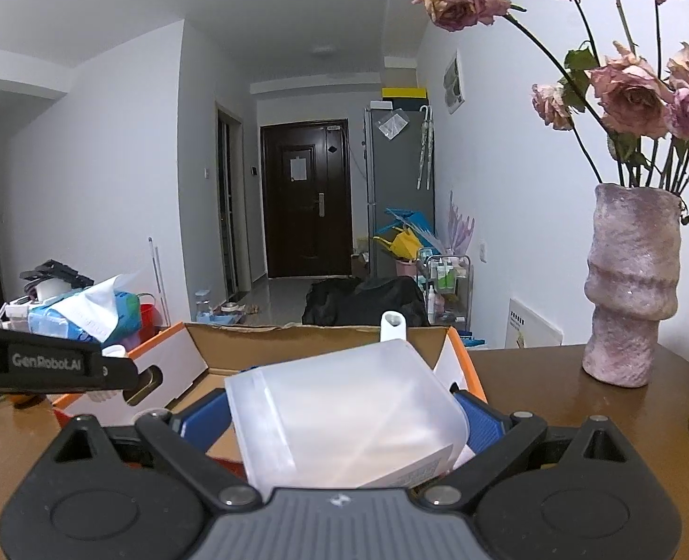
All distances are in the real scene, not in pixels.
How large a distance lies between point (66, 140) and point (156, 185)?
4.085 ft

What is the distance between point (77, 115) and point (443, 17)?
348.5cm

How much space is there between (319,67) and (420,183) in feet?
7.347

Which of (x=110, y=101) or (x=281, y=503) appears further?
(x=110, y=101)

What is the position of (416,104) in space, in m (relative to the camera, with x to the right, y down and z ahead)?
(0.612, -1.525, 2.707)

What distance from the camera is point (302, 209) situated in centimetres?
457.2

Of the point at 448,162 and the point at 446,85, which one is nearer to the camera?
the point at 446,85

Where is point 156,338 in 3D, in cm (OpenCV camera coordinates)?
(-21.2, 6.2, 34.9)

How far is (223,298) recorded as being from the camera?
3.340m

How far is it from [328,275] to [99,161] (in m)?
3.195

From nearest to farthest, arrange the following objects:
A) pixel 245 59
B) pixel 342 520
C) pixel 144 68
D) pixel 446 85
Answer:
pixel 342 520
pixel 446 85
pixel 144 68
pixel 245 59

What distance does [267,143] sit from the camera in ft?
14.409

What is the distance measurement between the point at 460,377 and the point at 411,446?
0.192 metres

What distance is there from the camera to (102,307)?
0.348m

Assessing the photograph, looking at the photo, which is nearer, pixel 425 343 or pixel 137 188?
pixel 425 343

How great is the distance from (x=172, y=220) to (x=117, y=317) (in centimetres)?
239.2

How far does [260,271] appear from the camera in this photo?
14.994 ft

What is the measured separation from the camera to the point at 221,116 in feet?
10.695

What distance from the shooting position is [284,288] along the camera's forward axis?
410.2cm

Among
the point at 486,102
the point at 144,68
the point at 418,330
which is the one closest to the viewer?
the point at 418,330

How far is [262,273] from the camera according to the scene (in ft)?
15.204

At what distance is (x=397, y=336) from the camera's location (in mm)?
337

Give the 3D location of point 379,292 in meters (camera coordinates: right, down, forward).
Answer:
(0.143, 0.050, 1.432)
